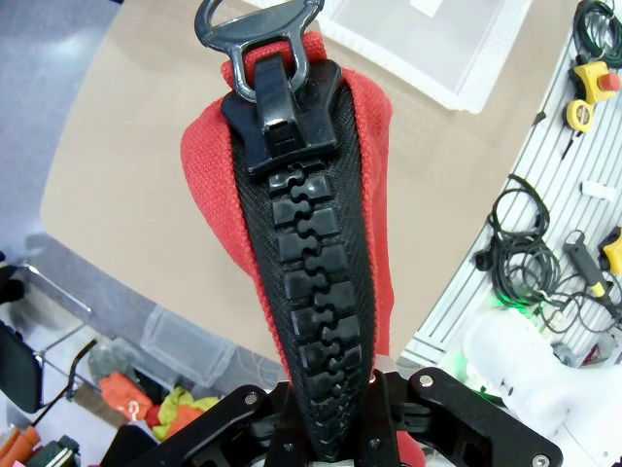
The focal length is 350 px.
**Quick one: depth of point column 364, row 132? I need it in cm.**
Around 8 cm

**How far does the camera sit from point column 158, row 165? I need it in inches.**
Around 17 in

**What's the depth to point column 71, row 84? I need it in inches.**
Around 48 in

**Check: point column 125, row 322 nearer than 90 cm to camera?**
Nope

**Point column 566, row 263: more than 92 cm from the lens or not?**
Nope

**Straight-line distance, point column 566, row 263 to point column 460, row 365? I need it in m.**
Around 0.31 m

